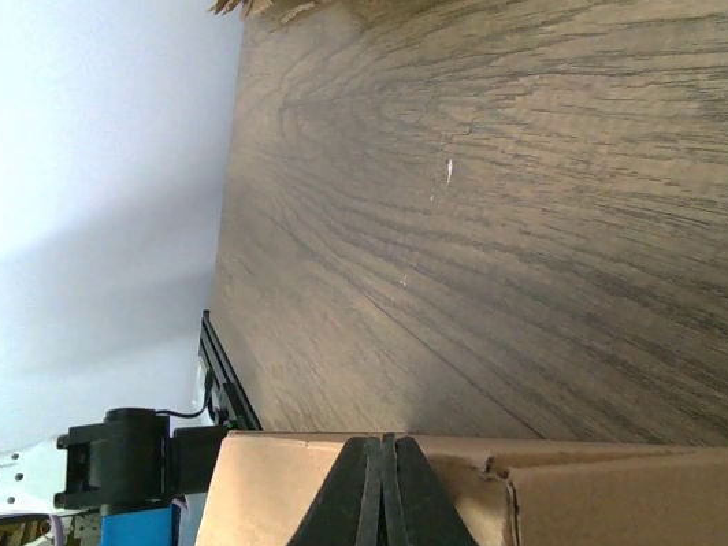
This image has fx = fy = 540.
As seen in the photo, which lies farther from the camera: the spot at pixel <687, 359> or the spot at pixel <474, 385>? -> spot at pixel <474, 385>
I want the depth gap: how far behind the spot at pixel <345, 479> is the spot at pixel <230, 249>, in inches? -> 22.8
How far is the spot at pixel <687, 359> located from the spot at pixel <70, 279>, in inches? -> 29.1
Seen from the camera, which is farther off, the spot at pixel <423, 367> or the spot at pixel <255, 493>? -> spot at pixel <423, 367>
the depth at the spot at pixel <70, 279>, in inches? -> 27.9
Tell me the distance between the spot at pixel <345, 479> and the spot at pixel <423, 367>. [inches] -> 7.3
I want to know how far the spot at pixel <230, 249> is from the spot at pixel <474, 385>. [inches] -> 19.1
